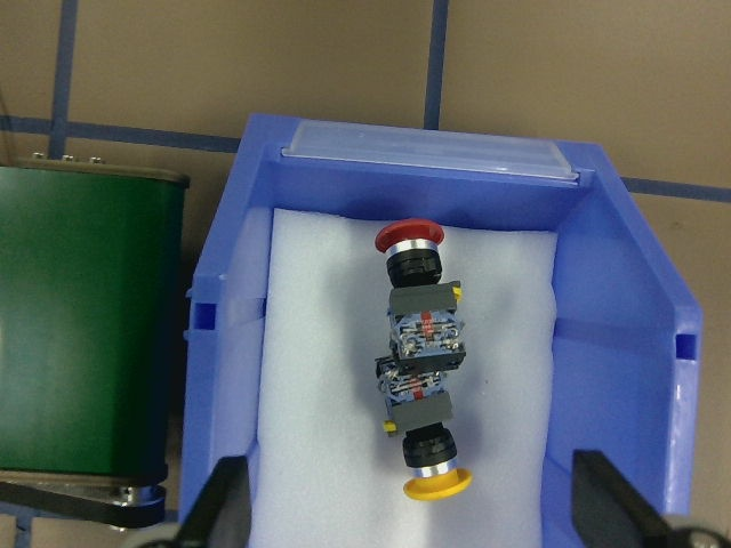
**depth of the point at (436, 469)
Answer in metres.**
Roughly 0.281 metres.

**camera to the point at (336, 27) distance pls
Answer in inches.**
Roughly 13.6 inches.

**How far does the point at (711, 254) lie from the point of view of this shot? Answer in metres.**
Roughly 0.355 metres.

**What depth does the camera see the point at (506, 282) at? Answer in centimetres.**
Roughly 31.7 centimetres.

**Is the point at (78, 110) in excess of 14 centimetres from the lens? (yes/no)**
Yes.

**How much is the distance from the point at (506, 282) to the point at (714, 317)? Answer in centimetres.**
Roughly 15.6 centimetres.

